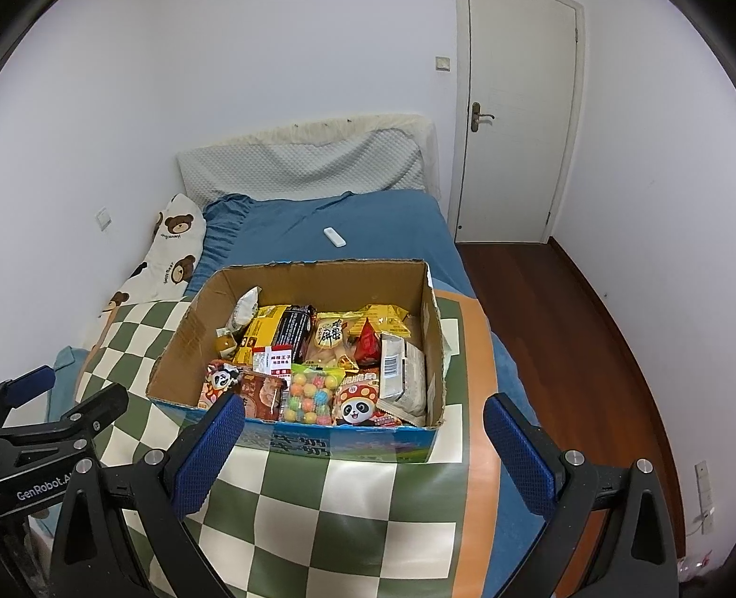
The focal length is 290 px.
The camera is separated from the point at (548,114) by one hundred twenty-four centimetres.
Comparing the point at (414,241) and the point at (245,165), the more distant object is the point at (245,165).
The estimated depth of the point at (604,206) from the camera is one hundred twenty-six centimetres.
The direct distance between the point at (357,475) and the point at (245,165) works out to one hundred sixty-two centimetres.
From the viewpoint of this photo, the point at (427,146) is one hundred thirty-eight centimetres away.
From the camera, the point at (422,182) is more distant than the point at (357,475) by one hundred twenty-five centimetres.
